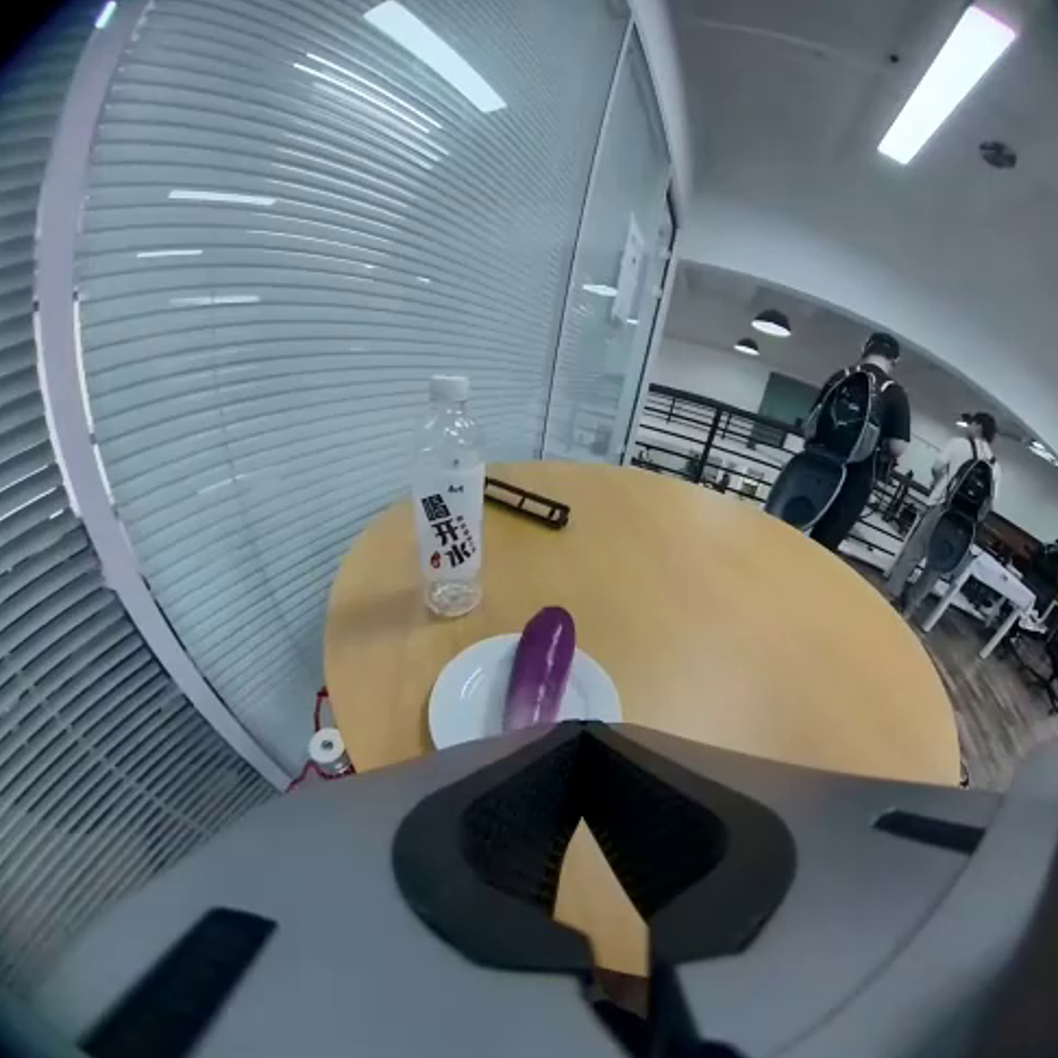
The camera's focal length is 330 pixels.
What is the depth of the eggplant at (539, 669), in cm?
26.1
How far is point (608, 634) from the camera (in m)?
0.352
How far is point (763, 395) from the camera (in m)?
3.629
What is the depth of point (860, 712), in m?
0.292
